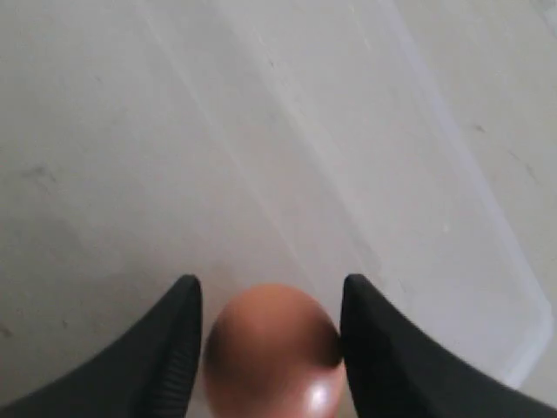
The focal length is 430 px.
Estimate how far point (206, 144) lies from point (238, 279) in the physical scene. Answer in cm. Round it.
5
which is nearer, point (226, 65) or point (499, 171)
point (226, 65)
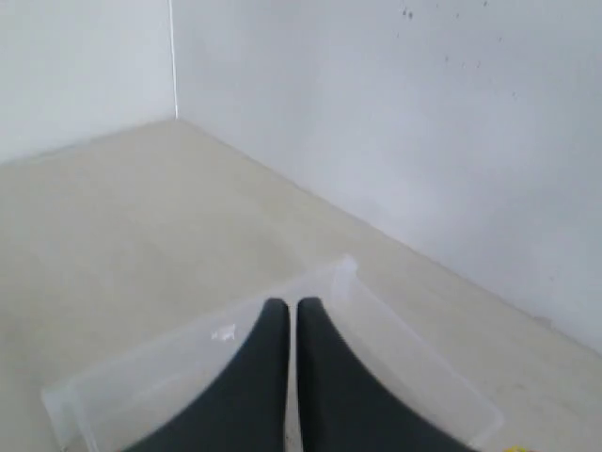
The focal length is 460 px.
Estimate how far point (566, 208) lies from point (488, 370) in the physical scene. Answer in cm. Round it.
21
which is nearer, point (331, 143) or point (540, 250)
point (540, 250)
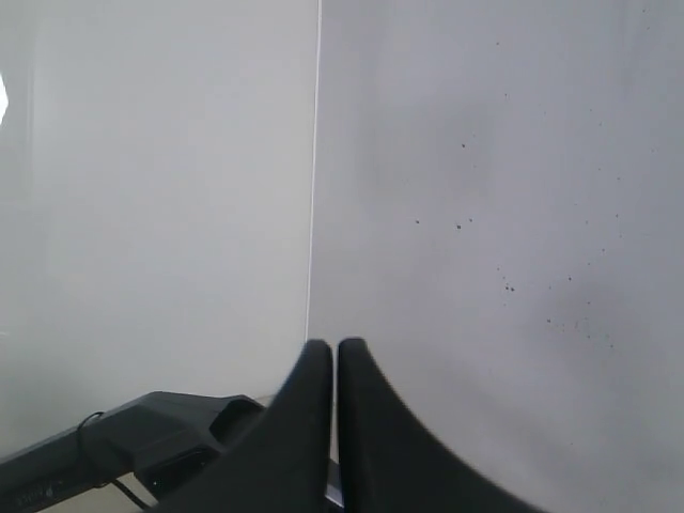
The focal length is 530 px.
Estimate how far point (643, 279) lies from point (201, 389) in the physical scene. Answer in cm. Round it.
83
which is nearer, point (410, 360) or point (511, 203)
point (511, 203)
